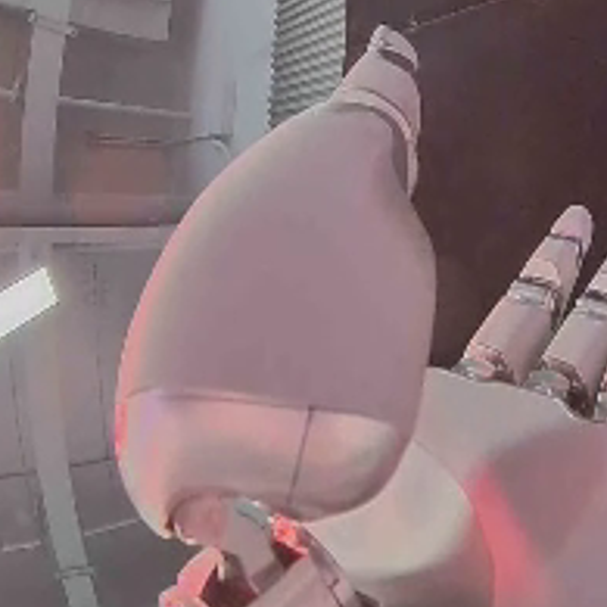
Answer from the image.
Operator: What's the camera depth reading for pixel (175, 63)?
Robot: The camera is 220 centimeters from pixel (175, 63).
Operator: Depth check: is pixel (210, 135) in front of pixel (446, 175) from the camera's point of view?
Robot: no
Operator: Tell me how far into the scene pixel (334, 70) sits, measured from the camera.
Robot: About 116 centimeters from the camera.
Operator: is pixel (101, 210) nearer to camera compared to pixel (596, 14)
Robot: no
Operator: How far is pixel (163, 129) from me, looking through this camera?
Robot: The depth is 227 centimeters.
